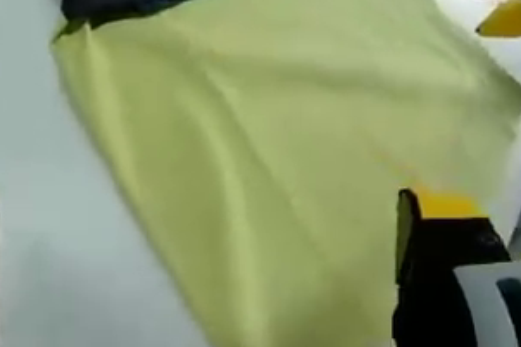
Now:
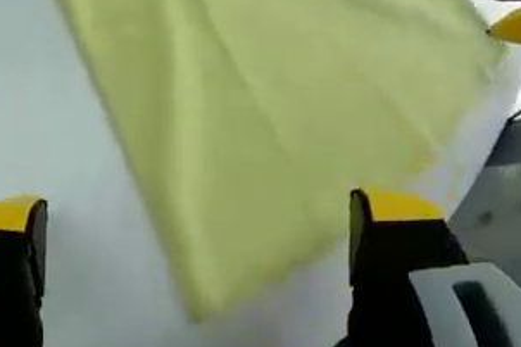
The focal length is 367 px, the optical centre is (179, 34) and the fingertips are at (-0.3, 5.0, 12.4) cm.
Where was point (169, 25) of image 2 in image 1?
[217, 166]
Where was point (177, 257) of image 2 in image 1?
out of view
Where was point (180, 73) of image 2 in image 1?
[232, 214]
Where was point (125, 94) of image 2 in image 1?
[181, 248]
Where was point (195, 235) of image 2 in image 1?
out of view
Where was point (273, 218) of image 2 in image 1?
[329, 330]
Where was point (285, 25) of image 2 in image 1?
[325, 137]
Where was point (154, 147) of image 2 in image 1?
[213, 289]
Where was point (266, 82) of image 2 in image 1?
[313, 203]
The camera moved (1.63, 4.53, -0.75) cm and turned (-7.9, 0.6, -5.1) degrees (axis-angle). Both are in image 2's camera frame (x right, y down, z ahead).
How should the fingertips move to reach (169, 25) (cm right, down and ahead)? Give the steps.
Match in image 1: (217, 166)
Lens distortion: small
Corrected for the turn = (217, 166) rotated by (7.9, -0.6, 5.1) degrees = (203, 114)
Parallax in y = 114 − 25 = 89 px
Pixels from centre = 114 − 34 = 80 px
Depth = (focal length × move down − pixels from centre × move ahead) / parallax = (367 × 4.53 − 80 × (-0.75)) / 89 = (1662.51 − (-60)) / 89 = 1722.51 / 89 = 19.4 cm
Right of the camera = (x − centre x) × depth / focal length = (169 − 179) × 19.4 / 367 = -0.5 cm
Down from the camera = (y − centre y) × depth / focal length = (25 − 34) × 19.4 / 367 = -0.5 cm
Offset = (right, down, depth) − fingertips = (-0.5, -0.5, 19.4) − (-0.3, 5.0, 12.4) = (-0.2, -5.5, 7.0) cm
Between the fingers? no
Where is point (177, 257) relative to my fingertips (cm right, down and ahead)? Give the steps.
Match in image 1: out of view, so can't triangulate
Depth by eye ≈ 12.7 cm
Right of the camera ≈ -0.1 cm
Down from the camera ≈ 8.9 cm
Offset = (right, down, depth) − fingertips = (-0.1, 8.9, 12.7) − (-0.3, 5.0, 12.4) = (0.2, 3.9, 0.3) cm
Between the fingers? no
